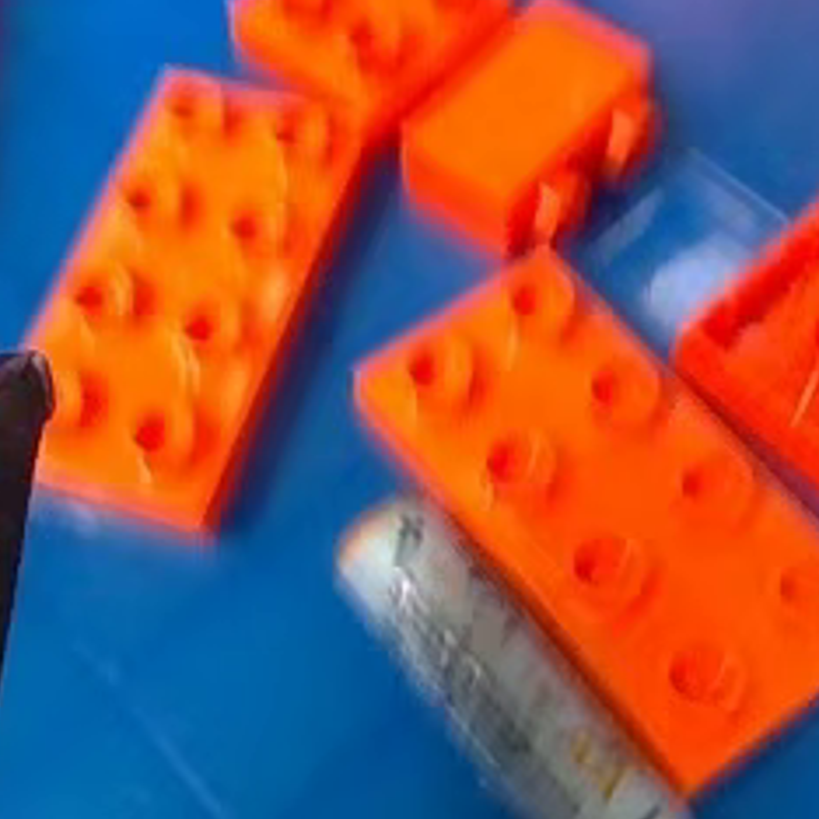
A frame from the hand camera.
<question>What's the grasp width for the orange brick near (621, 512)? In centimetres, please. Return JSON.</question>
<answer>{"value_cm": 3.1}</answer>
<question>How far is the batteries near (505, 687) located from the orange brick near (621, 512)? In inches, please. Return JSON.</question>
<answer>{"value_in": 0.9}</answer>
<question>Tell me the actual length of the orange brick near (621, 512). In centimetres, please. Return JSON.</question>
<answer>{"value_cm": 6.1}</answer>
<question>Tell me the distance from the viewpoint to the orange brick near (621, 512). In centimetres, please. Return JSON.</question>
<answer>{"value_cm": 15.6}</answer>
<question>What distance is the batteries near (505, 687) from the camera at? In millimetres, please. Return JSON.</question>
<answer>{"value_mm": 152}</answer>
